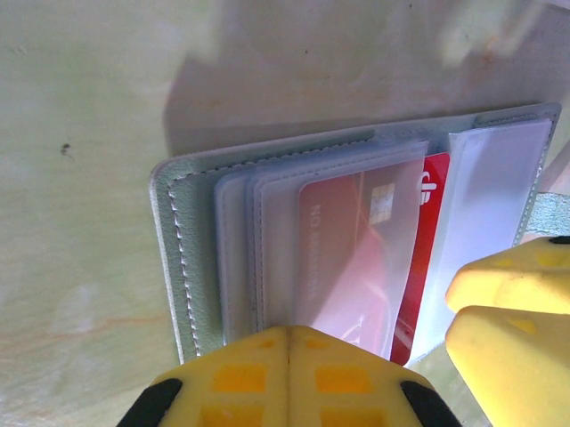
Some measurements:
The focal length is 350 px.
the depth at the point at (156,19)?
about 5.9 cm
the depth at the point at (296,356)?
about 7.3 cm
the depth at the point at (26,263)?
about 6.3 cm
